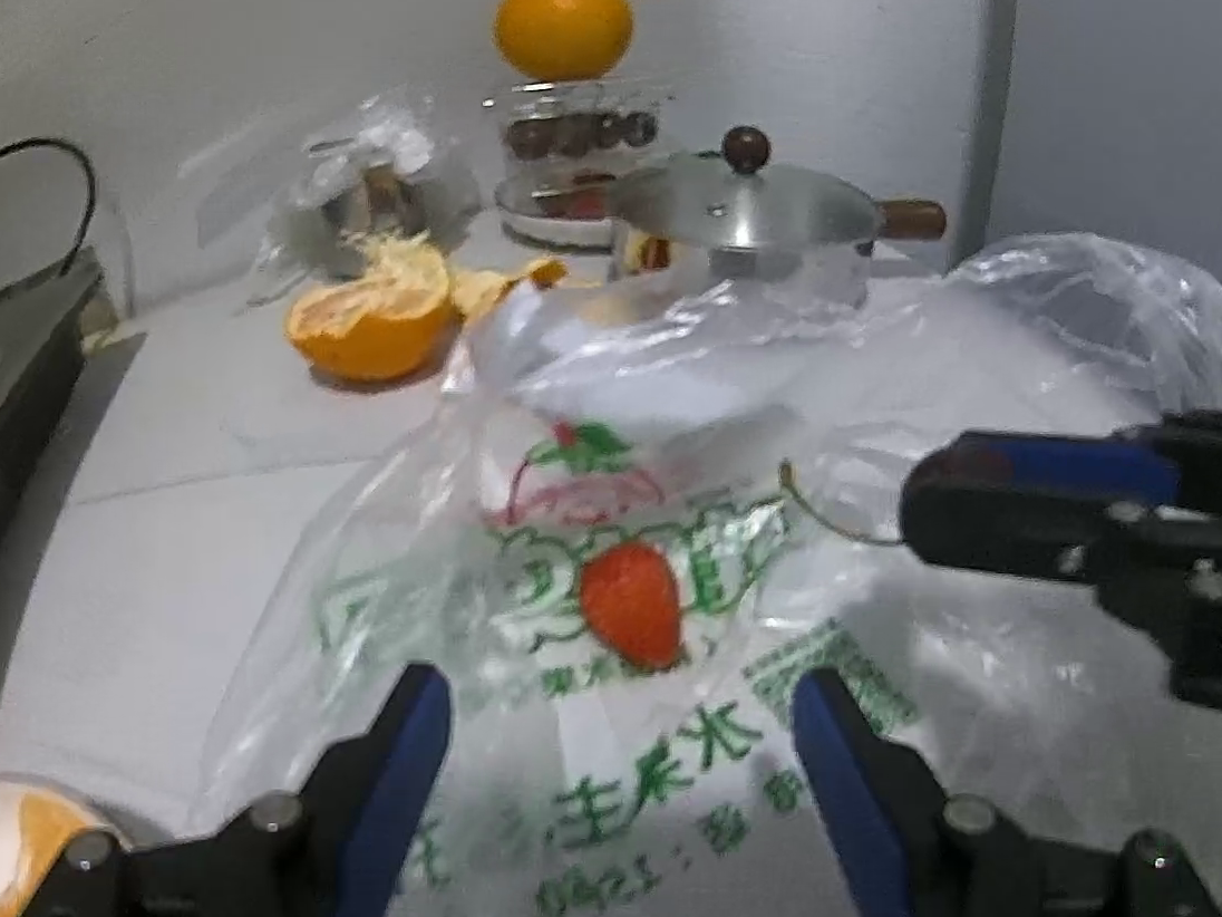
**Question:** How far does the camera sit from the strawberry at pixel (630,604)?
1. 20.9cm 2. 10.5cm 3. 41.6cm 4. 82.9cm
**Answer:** 1

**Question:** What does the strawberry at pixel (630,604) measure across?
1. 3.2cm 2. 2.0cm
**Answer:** 1

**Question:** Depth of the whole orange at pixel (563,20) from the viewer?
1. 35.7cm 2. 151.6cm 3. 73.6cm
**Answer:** 1

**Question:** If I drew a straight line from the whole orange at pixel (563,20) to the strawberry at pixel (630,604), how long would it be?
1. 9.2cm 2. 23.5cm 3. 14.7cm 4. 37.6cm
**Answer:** 4

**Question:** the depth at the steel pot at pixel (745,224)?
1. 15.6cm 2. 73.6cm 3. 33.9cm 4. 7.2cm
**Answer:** 3

